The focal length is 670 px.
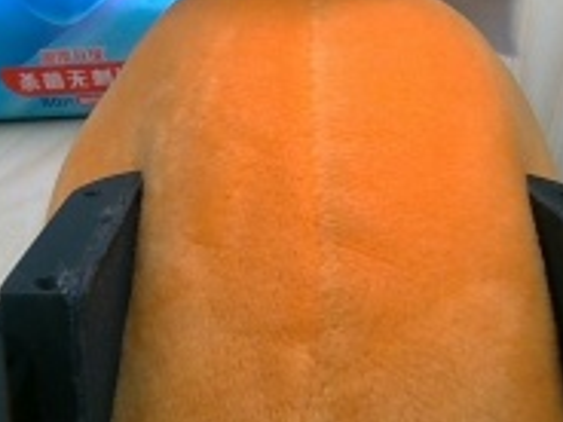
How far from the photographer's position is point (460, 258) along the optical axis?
0.080m

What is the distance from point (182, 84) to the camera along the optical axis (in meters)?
0.093

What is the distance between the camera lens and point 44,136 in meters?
0.273

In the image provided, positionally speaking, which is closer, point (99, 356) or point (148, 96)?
point (99, 356)

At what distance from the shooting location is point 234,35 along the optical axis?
9.3 cm

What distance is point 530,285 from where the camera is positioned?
0.084m

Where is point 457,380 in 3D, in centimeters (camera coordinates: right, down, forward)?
(1.9, 1.9, 7.5)

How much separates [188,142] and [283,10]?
2.4 cm

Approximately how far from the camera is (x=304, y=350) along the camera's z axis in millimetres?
74

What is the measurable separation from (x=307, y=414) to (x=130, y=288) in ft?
0.090

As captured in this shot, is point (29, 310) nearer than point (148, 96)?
Yes

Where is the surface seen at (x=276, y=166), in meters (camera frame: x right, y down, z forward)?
(-0.001, -0.006, 0.083)

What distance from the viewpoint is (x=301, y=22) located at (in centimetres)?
9.2

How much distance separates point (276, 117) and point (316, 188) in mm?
11

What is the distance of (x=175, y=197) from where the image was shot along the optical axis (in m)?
0.086

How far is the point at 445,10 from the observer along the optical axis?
0.109 meters

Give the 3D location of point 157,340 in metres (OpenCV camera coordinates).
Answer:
(-0.015, 0.015, 0.079)

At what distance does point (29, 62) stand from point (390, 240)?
8.47 inches

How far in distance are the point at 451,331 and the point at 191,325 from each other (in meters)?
0.030
